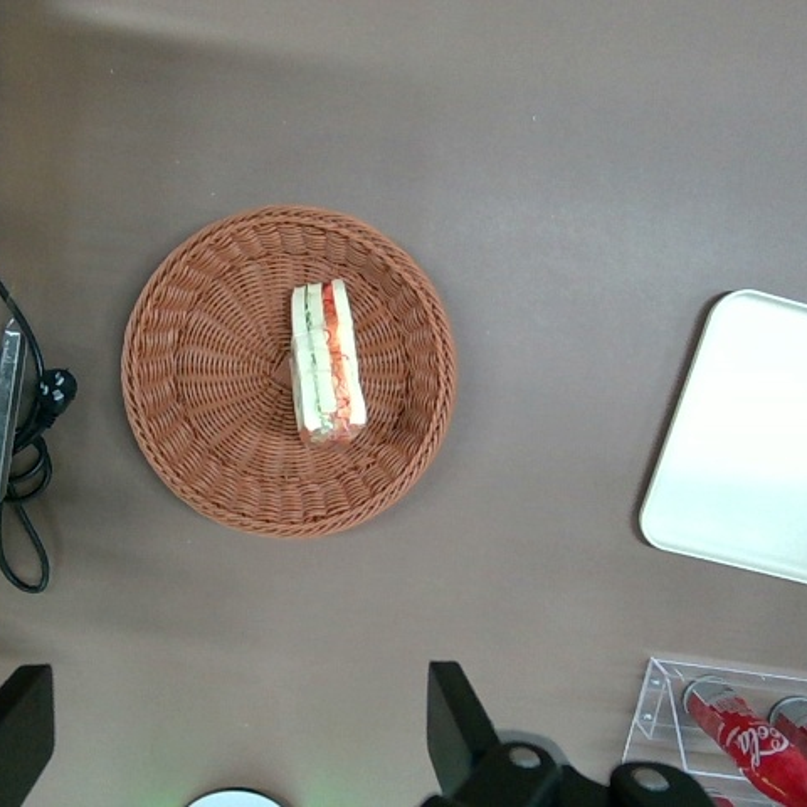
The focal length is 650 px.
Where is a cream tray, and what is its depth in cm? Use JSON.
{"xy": [780, 454], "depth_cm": 64.2}
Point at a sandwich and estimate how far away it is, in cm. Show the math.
Pixel: (328, 362)
Edge pixels: (292, 366), (357, 357)
Size in the image = sqrt((357 - 292)^2 + (366 - 357)^2) = 66 px
Real size ≈ 5.4 cm
Depth = focal length * real size / size in the image = 650 * 5.4 / 66 = 53.2 cm
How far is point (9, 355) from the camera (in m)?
0.539
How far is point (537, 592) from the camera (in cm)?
66.6
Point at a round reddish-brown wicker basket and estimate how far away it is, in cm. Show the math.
Pixel: (195, 421)
Edge pixels: (121, 372), (454, 372)
Size in the image = 454 - 121 = 333 px
Real size ≈ 29.2 cm
Depth = focal length * real size / size in the image = 650 * 29.2 / 333 = 57.0 cm
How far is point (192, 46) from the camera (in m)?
0.572
